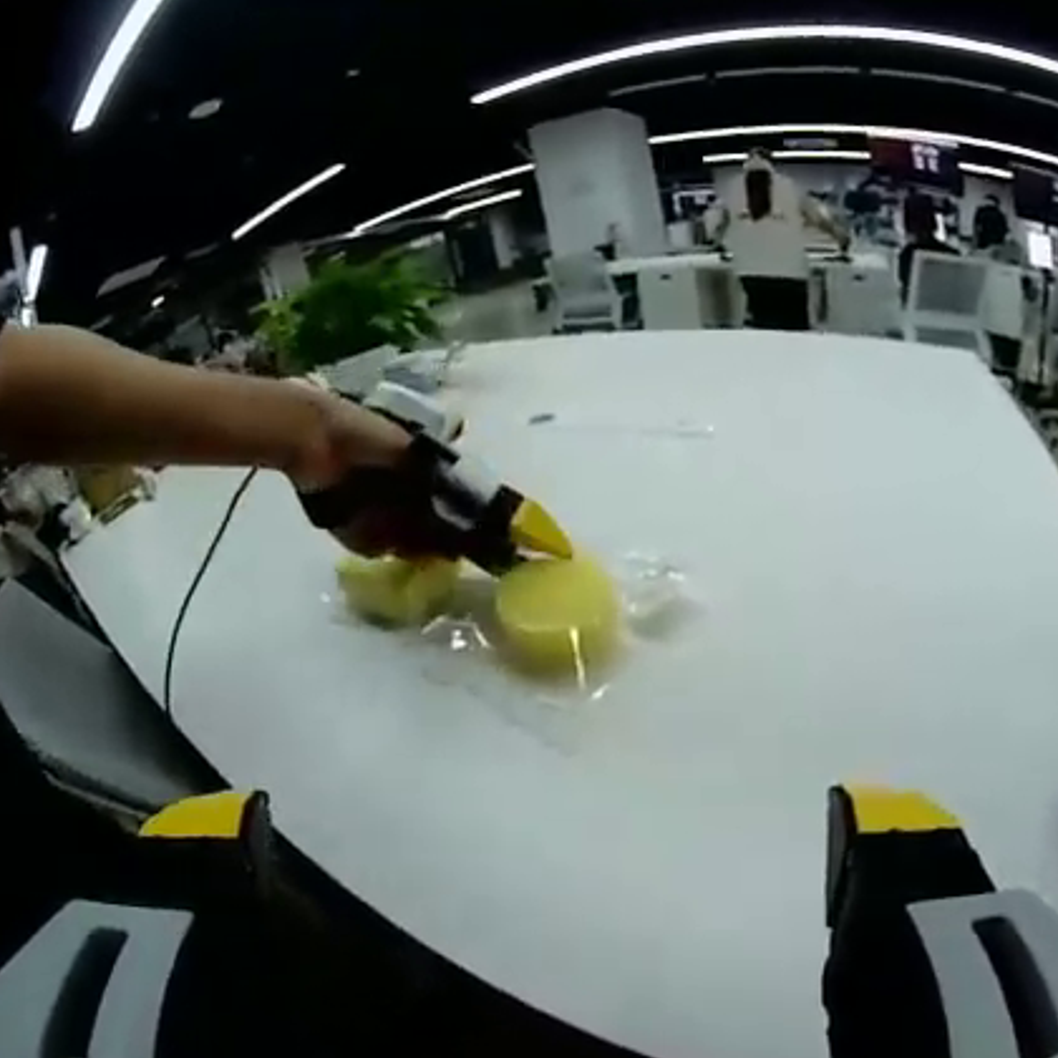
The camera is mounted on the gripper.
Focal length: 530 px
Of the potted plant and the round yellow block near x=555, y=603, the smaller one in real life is the round yellow block.
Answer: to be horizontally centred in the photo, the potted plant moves right.
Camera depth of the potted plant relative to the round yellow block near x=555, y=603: farther.
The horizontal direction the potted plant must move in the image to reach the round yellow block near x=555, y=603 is right.
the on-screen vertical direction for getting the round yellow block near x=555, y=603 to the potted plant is up
